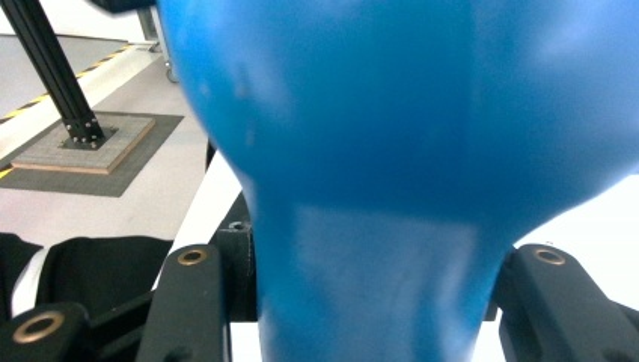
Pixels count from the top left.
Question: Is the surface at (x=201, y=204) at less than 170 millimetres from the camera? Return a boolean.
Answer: False

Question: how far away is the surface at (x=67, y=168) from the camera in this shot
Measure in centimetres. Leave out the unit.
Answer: 121.0

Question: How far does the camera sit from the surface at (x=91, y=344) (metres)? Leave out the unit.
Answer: 0.059

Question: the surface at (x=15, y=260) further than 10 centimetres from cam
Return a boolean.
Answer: True

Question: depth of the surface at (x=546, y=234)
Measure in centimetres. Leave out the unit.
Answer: 22.7

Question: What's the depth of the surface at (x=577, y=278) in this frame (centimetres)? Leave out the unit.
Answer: 6.6

